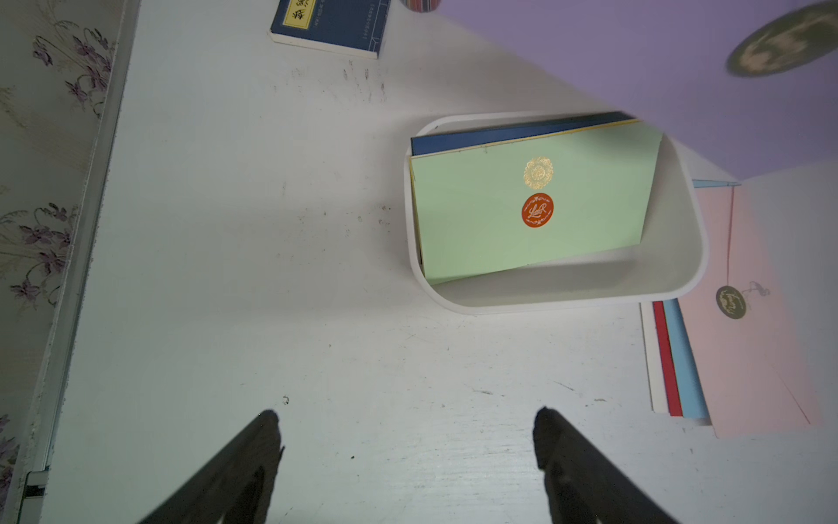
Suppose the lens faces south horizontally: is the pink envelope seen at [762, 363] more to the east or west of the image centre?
west
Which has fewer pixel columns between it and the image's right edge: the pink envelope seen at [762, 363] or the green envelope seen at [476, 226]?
the pink envelope
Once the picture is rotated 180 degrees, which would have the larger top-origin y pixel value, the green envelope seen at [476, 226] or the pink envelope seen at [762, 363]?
the green envelope
